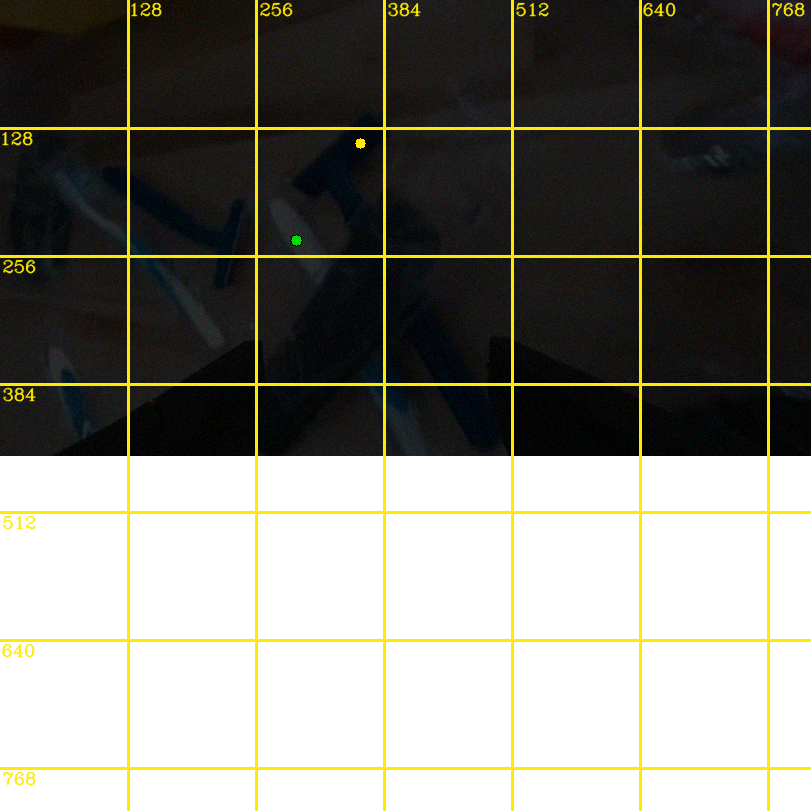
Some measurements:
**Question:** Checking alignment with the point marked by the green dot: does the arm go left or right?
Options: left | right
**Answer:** left

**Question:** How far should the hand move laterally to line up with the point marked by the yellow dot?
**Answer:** left by 0.3 centimetres

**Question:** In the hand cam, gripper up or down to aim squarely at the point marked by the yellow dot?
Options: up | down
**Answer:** up

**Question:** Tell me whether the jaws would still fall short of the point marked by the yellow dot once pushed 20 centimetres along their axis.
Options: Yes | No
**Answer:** No

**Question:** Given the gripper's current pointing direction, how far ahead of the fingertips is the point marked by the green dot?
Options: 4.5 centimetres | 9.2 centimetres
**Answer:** 9.2 centimetres

